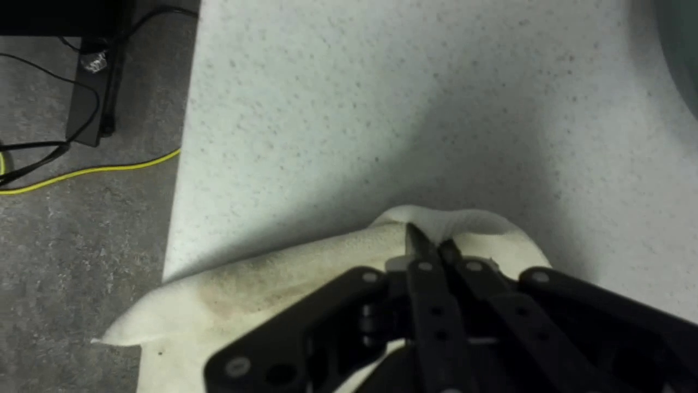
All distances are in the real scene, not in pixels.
Tell me how far it is between the spot at (666, 133) and the spot at (316, 202). -> 8.0 in
camera-to-spot at (85, 27) minus camera-to-spot at (666, 133)? -> 21.5 in
Compare the spot at (361, 313) with the spot at (179, 350): which one is closer to the camera? -> The spot at (361, 313)
What's the distance from my viewpoint to the spot at (316, 202)? -> 8.6 in
Report the depth value at the spot at (637, 36). -> 8.1 in
Give me the range from the camera to the spot at (333, 125). -> 8.0 in
Distance between the spot at (637, 36) and the spot at (361, 313) please -> 8.1 in
Distance of the spot at (179, 350) relative to the spot at (85, 27)? -> 31.8 in
